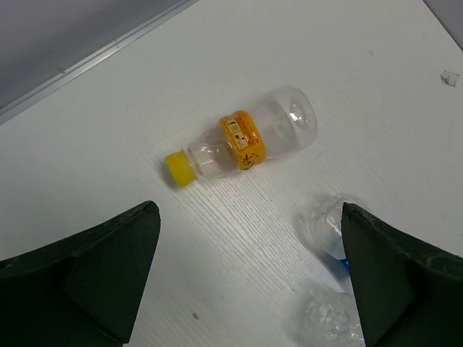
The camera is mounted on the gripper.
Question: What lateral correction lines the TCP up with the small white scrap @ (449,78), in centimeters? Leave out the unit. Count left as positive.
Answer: -26.1

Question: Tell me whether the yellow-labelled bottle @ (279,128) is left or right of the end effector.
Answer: right

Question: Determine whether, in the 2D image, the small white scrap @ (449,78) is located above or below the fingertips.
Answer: above

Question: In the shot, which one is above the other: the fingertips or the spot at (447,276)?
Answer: the fingertips

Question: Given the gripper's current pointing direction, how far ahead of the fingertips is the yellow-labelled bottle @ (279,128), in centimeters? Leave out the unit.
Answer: 15.7

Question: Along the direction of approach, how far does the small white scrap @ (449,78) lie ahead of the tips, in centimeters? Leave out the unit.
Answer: 30.2

